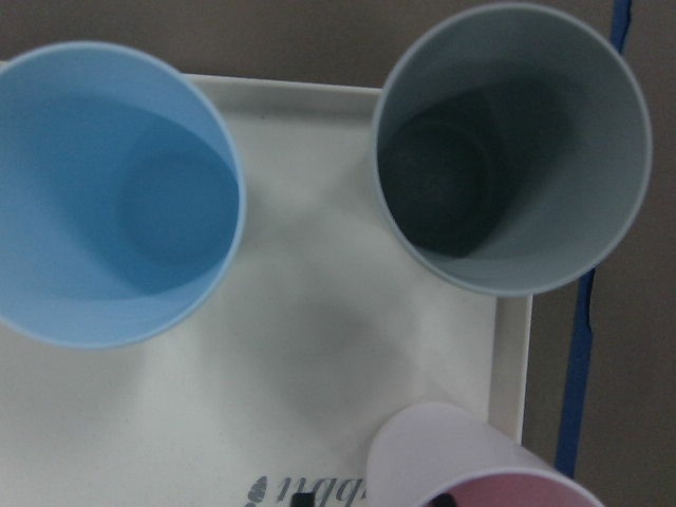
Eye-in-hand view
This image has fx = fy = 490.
Measured from the camera, the spot at (x=42, y=232) is 6.1 inches away.
In the real scene, the spot at (x=656, y=147) and the spot at (x=156, y=361) are separated by 9.5 inches, point to point.
The depth of the spot at (x=602, y=399) is 8.9 inches.
